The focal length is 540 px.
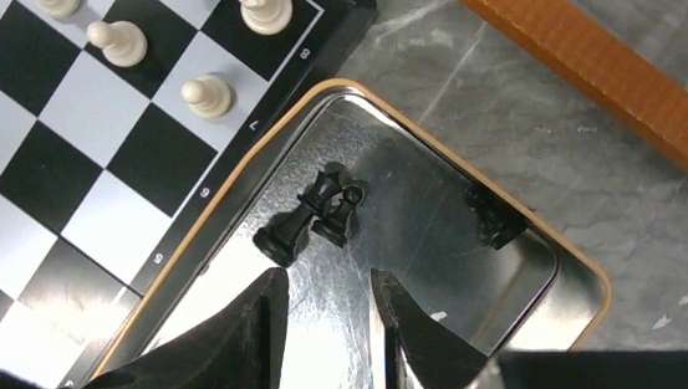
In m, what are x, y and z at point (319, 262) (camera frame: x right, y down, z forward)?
(-0.010, 0.028, 0.217)

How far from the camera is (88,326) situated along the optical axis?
0.210 meters

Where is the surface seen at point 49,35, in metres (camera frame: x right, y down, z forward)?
(-0.109, -0.059, 0.202)

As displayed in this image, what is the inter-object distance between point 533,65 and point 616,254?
0.082m

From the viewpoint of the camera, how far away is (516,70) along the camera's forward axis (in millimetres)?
210

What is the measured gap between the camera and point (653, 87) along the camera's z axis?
18.5cm

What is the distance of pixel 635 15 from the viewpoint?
20.5 centimetres

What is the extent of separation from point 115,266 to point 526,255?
161mm

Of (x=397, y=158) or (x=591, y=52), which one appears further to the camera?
(x=397, y=158)

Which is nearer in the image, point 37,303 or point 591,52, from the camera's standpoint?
point 591,52

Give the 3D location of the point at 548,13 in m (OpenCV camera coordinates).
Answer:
(0.069, -0.062, 0.185)

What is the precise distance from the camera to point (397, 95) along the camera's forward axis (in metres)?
0.214

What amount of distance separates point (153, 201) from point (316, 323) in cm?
8.0

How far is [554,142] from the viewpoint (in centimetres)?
21.2

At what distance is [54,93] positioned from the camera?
0.204 metres

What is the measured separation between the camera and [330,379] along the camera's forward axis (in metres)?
0.220

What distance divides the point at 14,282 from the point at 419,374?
0.634 ft

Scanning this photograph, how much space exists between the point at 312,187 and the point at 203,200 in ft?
0.139

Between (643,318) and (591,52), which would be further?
(643,318)

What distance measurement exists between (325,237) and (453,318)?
0.062 m

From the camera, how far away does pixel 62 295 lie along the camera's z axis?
210 millimetres
